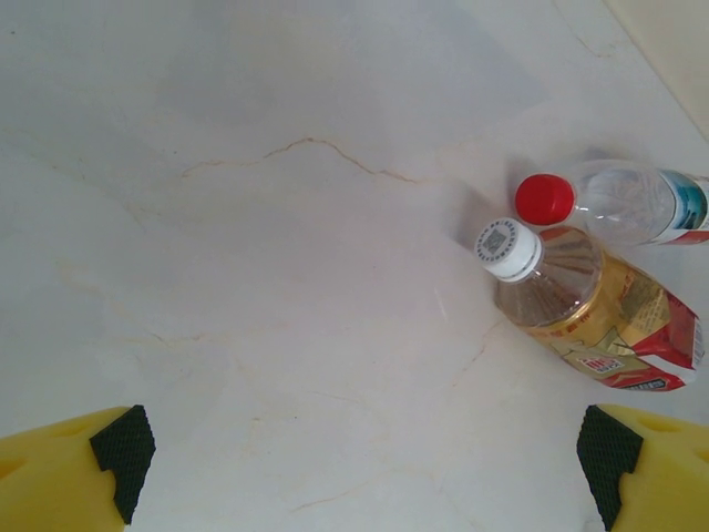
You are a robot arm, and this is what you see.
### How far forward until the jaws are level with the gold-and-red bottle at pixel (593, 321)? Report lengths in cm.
13.0 centimetres in the pointing direction.

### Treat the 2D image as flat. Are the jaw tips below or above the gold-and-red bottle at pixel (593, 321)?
In the 2D image, the jaw tips are below the gold-and-red bottle at pixel (593, 321).

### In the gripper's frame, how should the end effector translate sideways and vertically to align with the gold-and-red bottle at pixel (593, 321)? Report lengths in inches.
Move the gripper 5.0 inches right and 2.3 inches down.

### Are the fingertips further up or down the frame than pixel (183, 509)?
The fingertips are further up in the frame.

